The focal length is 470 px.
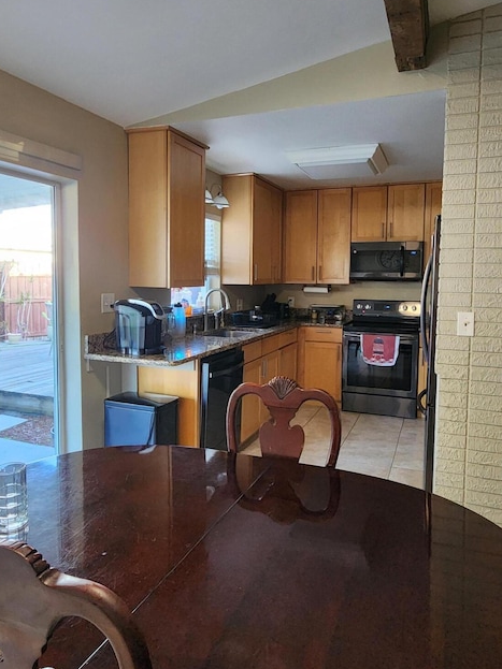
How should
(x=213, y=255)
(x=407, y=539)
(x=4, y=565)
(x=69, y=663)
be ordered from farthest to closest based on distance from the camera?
(x=213, y=255), (x=407, y=539), (x=69, y=663), (x=4, y=565)

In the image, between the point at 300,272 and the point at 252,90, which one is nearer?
the point at 252,90

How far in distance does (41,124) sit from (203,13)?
105cm

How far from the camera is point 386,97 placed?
247 cm

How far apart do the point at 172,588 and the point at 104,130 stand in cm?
274

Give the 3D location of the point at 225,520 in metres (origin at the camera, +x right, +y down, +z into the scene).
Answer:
(-0.07, 0.49, 1.29)

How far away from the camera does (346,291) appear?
5.49 meters

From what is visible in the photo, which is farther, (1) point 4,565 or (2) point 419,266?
(2) point 419,266

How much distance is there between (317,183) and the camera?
4886mm

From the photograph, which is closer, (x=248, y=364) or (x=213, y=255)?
(x=248, y=364)

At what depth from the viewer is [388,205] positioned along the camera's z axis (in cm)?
486

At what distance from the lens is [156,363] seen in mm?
2818

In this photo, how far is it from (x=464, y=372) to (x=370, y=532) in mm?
1431

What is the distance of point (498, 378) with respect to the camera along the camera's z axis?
2.33m

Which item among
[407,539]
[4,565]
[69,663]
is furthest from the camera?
[407,539]

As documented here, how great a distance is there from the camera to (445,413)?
8.01 feet

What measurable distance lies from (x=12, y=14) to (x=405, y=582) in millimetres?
2377

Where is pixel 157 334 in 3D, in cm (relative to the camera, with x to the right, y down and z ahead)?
(-59, -1, 303)

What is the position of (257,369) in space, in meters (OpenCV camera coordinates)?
(0.06, 0.29, 3.99)

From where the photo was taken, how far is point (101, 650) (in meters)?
0.85

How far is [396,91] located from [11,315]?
2.42 m

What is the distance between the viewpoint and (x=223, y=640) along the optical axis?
867 mm

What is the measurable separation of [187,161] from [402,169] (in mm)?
2059
